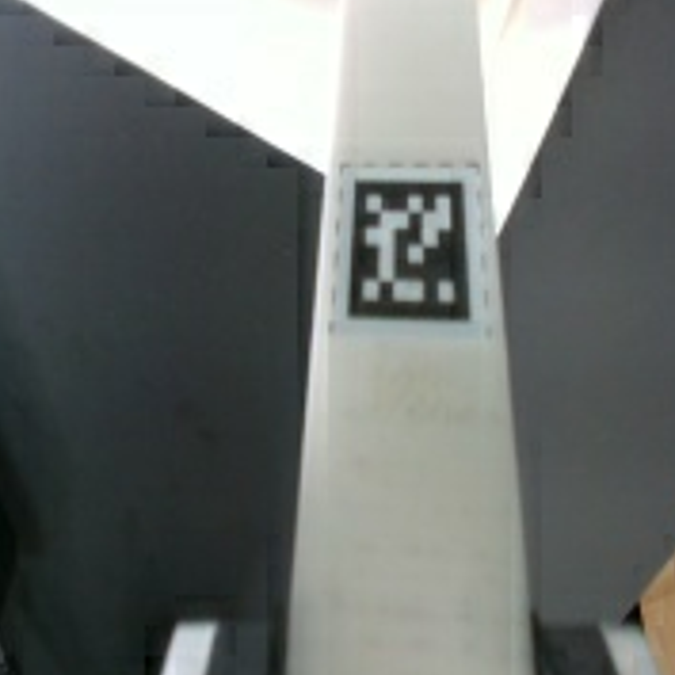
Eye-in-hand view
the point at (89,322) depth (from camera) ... 0.276 m
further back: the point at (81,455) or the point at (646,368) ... The point at (81,455)
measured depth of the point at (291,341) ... 0.273 m
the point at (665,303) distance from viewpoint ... 0.252 m
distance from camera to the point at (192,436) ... 0.307 m
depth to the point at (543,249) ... 0.243 m
